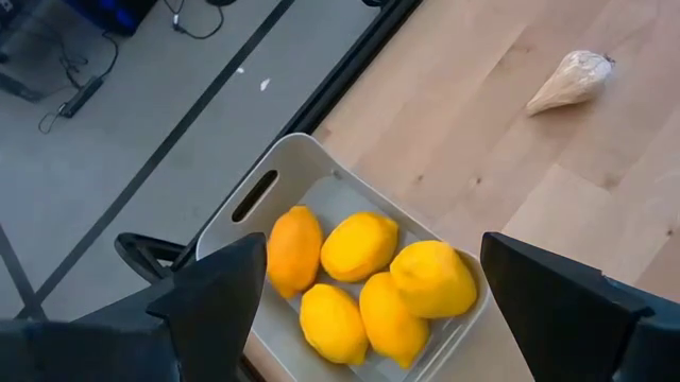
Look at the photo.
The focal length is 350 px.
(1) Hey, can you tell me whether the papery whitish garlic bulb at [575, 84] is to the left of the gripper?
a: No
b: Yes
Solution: a
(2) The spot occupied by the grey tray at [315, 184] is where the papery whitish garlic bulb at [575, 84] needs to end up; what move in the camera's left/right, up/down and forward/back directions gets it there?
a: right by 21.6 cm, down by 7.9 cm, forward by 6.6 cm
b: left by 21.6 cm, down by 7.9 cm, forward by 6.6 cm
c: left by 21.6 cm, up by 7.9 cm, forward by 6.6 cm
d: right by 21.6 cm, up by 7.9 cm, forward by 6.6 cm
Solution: b
